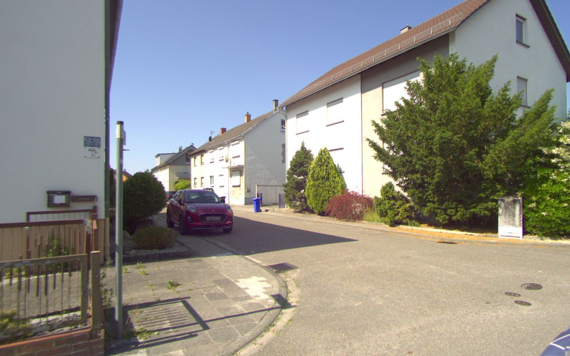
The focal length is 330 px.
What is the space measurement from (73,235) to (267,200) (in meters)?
22.8

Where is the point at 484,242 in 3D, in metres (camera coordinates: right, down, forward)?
(5.38, 1.68, 8.78)

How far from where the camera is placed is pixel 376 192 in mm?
16311

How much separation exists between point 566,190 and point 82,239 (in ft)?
39.0

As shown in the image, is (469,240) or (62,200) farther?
(469,240)

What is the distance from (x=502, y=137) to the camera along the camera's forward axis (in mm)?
9870

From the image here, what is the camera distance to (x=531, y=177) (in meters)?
9.47

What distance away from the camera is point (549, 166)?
9143mm

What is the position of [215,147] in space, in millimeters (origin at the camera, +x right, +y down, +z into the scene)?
(-8112, -3415, 38898)

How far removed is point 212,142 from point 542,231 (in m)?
36.9

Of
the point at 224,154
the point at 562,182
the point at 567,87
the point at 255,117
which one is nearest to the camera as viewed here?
the point at 562,182

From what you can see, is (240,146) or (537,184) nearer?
(537,184)

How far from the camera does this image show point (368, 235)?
33.7 feet

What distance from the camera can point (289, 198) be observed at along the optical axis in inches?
786

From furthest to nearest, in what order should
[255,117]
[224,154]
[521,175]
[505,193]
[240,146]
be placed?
[255,117]
[224,154]
[240,146]
[505,193]
[521,175]

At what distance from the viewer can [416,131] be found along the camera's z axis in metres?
10.4

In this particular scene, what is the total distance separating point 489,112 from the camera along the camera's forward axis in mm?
9421

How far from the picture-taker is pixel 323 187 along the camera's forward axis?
17.4 metres

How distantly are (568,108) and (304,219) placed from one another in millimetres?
15125

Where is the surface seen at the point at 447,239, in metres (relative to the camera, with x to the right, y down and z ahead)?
(4.83, 1.76, 9.72)

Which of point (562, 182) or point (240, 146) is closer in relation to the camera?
point (562, 182)

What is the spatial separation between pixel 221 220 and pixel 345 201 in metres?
6.58

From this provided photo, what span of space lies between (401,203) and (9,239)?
11.6m
